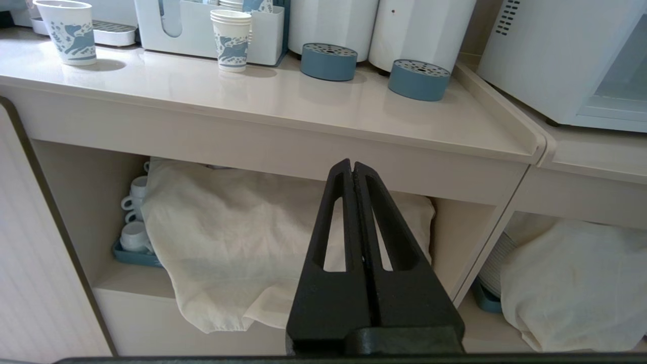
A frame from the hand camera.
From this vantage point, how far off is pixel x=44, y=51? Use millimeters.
Close to 591 millimeters.

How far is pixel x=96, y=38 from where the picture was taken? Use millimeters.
Approximately 652 millimeters.

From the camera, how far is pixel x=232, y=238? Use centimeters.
That's 76.8 centimeters.

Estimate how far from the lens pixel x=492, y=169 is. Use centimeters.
Maybe 52.1 centimeters.

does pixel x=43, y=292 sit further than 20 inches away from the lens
yes

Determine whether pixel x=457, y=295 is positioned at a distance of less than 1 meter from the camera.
yes

